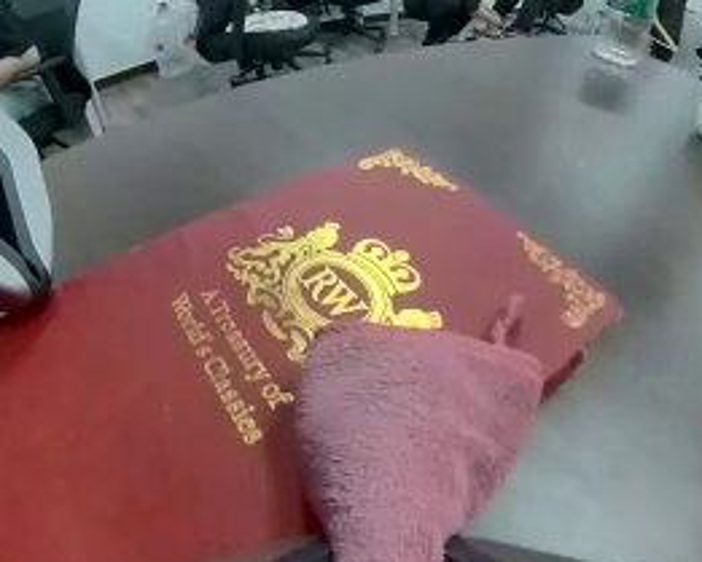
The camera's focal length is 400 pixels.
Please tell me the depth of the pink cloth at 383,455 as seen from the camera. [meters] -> It's 0.096 meters away.
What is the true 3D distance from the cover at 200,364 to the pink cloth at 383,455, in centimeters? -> The distance is about 8.5 centimeters.
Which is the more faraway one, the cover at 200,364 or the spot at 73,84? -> The spot at 73,84 is farther.
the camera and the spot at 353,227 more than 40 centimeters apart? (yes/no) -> no
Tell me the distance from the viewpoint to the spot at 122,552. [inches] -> Maybe 3.9 inches.
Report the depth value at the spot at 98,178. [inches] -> Depth: 13.5 inches.
